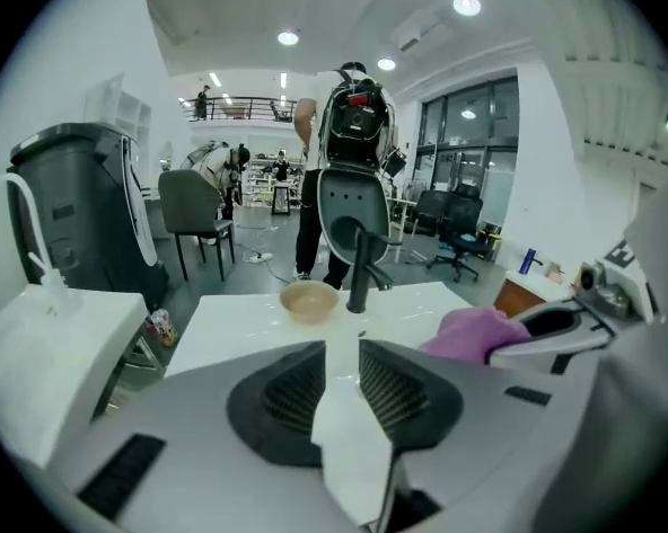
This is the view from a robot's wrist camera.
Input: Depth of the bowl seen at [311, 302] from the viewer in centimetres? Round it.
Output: Approximately 35 centimetres.
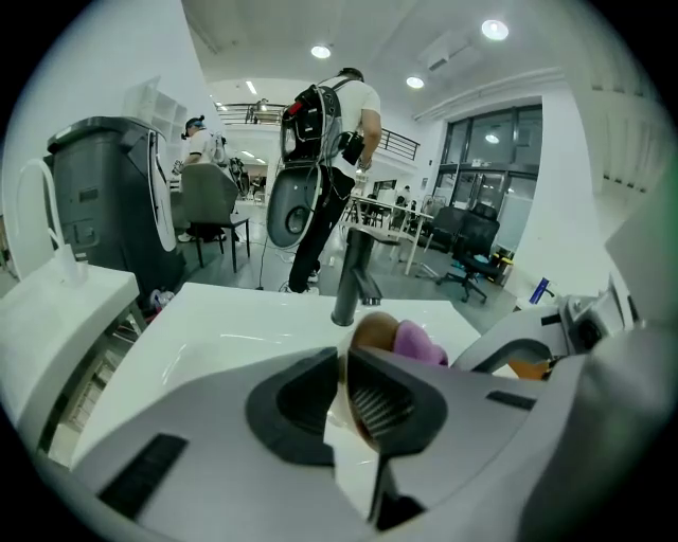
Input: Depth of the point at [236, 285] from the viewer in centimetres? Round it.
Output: Approximately 100 centimetres.
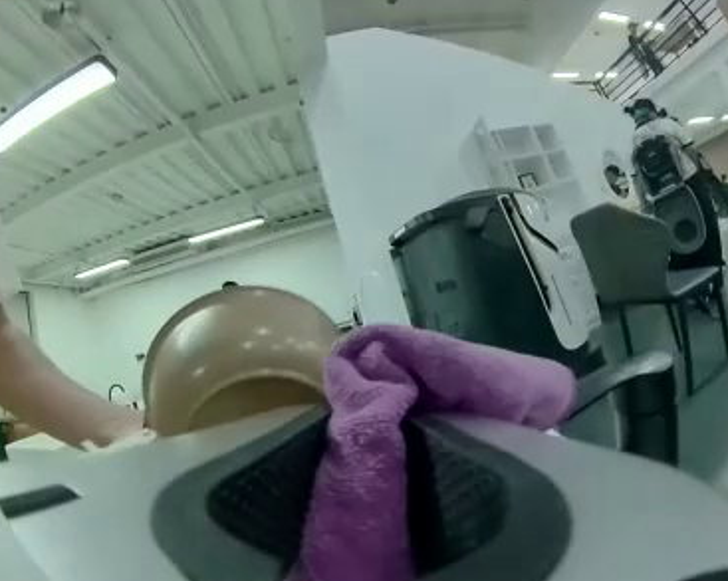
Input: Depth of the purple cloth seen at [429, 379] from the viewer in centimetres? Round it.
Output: Approximately 10 centimetres.
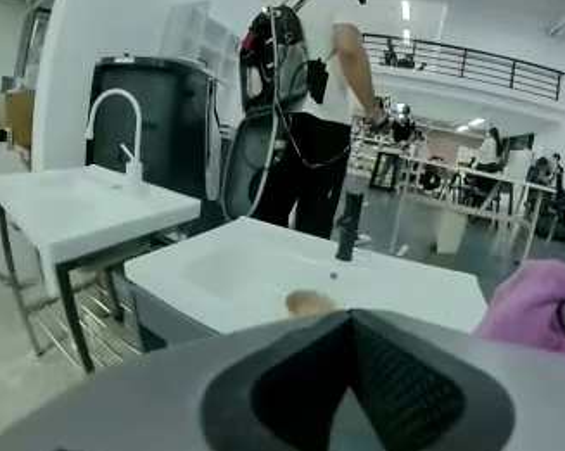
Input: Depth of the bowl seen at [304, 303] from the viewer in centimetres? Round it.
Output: Approximately 48 centimetres.
